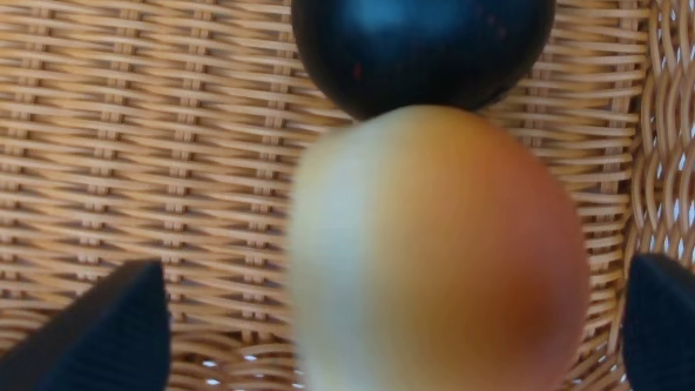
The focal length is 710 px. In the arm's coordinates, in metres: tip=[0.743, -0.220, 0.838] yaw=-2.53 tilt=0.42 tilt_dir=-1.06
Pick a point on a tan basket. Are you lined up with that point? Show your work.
Tan basket: pixel (119, 62)
Where the gripper would land: (376, 223)
Offset right in the picture ≈ -0.077 m
Offset up in the picture ≈ 0.049 m
Picture right, in the arm's axes = (cos(yaw), sin(yaw)) = (cos(-2.53), sin(-2.53)) = (-0.819, -0.574)
Picture up, in the arm's axes = (-sin(yaw), cos(yaw)) = (0.574, -0.819)
Move = offset right × picture right + offset up × picture up = -0.077 × (-0.819, -0.574) + 0.049 × (0.574, -0.819) = (0.091, 0.004) m
Goal = tip + move = (0.743, -0.220) + (0.091, 0.004) = (0.834, -0.216) m
Length of the move = √(0.091² + 0.004²) = 0.091 m
Lined up (within 0.02 m)? 0.091 ≥ 0.02, so no
